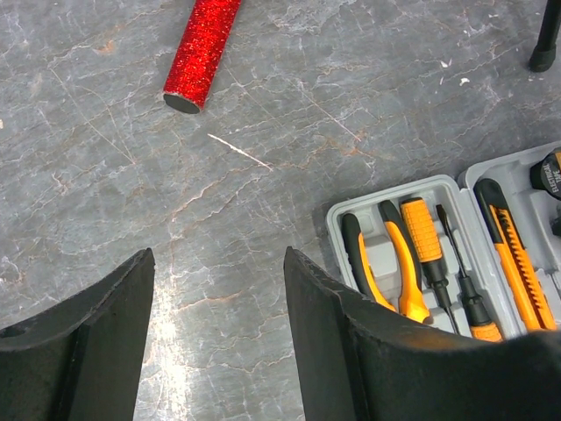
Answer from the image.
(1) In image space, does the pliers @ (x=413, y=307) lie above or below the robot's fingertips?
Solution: Below.
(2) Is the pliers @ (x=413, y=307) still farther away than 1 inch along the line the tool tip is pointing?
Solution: Yep.
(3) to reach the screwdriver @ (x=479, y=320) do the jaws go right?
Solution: Yep.
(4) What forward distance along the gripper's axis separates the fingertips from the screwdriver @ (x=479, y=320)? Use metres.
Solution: About 0.048 metres.
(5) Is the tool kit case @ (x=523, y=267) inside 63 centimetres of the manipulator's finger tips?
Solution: Yep.
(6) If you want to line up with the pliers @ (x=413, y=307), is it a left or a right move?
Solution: Right.
